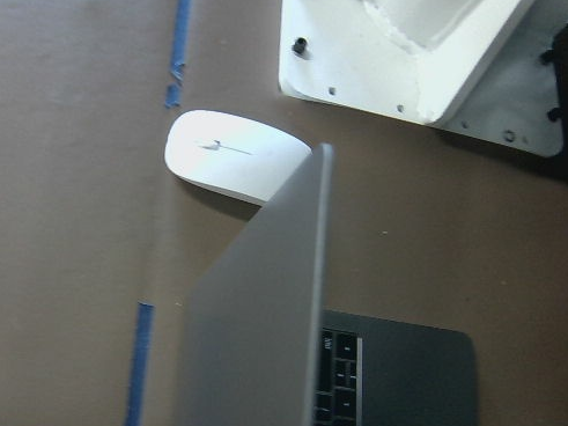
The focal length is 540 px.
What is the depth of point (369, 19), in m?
0.45
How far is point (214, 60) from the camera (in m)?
0.41
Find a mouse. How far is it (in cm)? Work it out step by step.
Pixel: (235, 156)
Edge pixels: (223, 194), (247, 118)
Size in the image = sqrt((247 - 223)^2 + (194 - 118)^2) = 80 px
Real size: about 5.8 cm
Distance = focal length * real size / size in the image = 540 * 5.8 / 80 = 39.1 cm
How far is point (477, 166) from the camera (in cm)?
44.7
